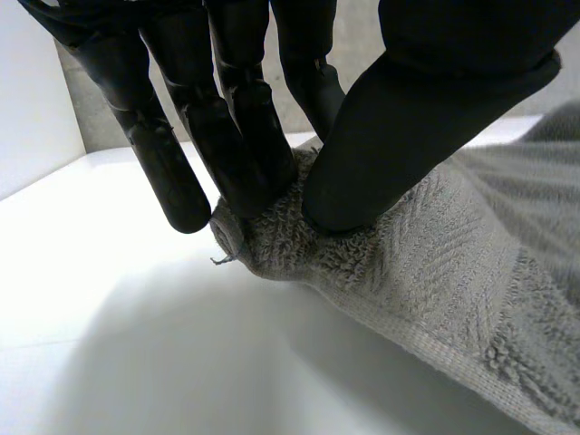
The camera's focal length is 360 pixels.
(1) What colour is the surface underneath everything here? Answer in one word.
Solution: White
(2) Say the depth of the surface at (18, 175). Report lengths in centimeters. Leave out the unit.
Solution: 44.6
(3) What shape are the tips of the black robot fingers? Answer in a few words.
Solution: Rounded and blunt
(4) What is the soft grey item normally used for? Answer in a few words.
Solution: Drying things
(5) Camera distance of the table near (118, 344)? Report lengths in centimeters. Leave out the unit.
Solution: 19.9
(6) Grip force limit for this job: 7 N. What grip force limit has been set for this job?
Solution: The grip force limit is set to 7 N.
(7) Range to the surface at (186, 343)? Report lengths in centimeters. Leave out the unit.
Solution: 19.9
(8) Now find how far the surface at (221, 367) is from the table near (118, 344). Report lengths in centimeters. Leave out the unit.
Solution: 6.3
